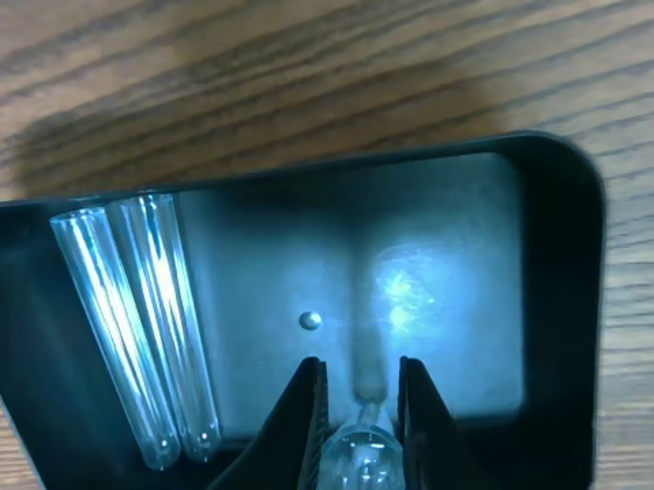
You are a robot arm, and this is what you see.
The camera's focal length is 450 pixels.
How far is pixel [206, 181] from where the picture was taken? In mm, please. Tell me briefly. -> The camera sees pixel [206, 181] at a depth of 158 mm.
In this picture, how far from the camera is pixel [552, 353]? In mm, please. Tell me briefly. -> The distance from the camera to pixel [552, 353] is 151 mm.
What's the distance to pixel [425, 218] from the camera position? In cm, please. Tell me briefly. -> The distance between the lens and pixel [425, 218] is 15.7 cm.
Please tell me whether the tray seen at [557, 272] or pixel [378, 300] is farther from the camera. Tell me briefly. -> Of the tray seen at [557, 272] and pixel [378, 300], the camera is farther from pixel [378, 300].
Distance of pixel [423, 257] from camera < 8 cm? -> no
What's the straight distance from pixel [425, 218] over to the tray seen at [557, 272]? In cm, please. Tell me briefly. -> The direct distance between pixel [425, 218] and the tray seen at [557, 272] works out to 4.8 cm.
